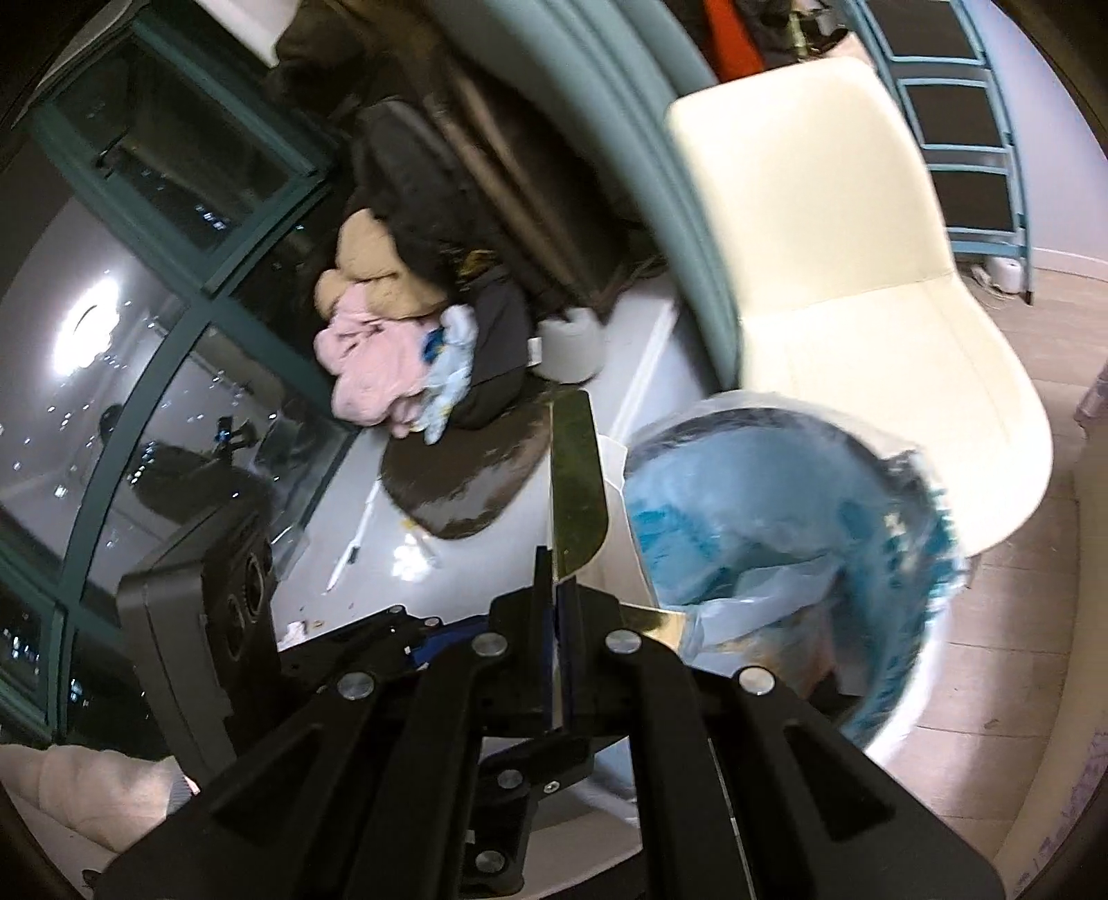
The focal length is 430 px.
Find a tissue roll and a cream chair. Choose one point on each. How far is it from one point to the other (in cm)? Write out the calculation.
Tissue roll: pixel (570, 345), depth ≈ 47.6 cm
Cream chair: pixel (852, 263), depth ≈ 46.6 cm
Offset in the image plane ≈ 46.0 cm
Depth offset = 47.6 - 46.6 = 1.0 cm
Total distance = sqrt(offset in the image plane^2 + depth offset^2) = sqrt(46.0^2 + 1.0^2) = 46.0 cm
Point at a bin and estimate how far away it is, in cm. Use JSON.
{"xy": [796, 525], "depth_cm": 30.5}
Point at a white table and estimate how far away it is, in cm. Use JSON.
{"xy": [471, 574], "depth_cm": 47.7}
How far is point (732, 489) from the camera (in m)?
0.31
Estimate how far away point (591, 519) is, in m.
0.11
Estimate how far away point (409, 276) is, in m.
0.54
